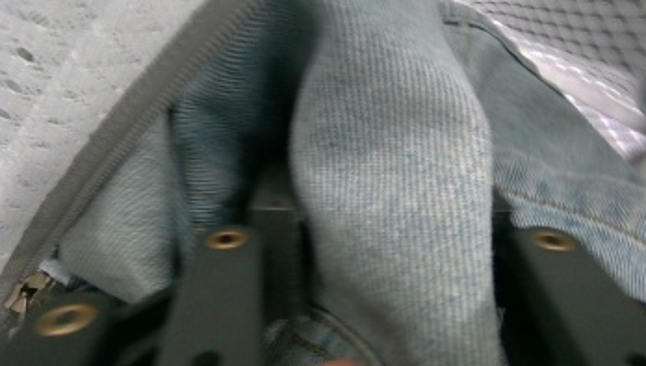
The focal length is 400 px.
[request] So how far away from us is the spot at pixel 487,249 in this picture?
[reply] about 67 mm
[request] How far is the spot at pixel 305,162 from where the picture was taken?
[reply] about 73 mm
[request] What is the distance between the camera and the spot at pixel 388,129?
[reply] about 68 mm
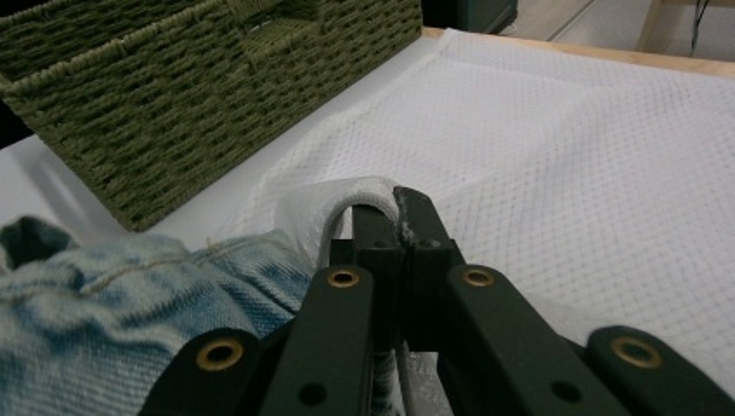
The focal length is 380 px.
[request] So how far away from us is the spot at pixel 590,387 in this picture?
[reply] about 48 mm
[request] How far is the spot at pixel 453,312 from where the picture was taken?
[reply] about 71 mm
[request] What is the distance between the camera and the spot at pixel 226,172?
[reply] about 321 mm
